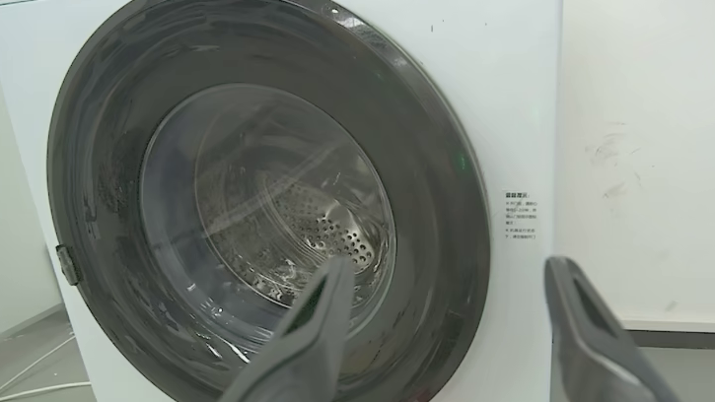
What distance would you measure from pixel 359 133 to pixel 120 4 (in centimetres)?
27.6

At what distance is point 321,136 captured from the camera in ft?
1.646

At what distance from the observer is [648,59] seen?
892mm

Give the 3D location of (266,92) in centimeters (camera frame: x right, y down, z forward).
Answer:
(-8.5, -10.3, 49.8)

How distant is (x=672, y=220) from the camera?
94.5 cm

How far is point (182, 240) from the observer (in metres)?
0.634

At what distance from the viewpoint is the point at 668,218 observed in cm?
94.7

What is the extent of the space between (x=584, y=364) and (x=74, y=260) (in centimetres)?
62.8

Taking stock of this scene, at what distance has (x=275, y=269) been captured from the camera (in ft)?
1.994

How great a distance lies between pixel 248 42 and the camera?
18.29 inches

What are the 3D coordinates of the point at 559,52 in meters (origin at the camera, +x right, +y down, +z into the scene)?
(0.169, -0.126, 0.400)

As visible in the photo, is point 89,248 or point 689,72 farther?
point 689,72

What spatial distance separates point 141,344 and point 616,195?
901mm

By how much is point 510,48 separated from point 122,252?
0.476 meters

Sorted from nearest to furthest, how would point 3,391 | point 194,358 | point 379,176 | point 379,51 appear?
point 379,51
point 379,176
point 194,358
point 3,391

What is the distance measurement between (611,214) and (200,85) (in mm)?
850

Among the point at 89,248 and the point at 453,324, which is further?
the point at 89,248

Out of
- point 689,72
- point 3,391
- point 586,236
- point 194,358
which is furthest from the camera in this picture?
point 3,391

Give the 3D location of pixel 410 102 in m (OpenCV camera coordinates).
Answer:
(0.044, -0.081, 0.410)

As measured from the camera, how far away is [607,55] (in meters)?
0.918

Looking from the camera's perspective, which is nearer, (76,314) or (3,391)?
(76,314)

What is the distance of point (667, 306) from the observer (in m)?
0.987

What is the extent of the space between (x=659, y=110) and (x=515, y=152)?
0.673 m
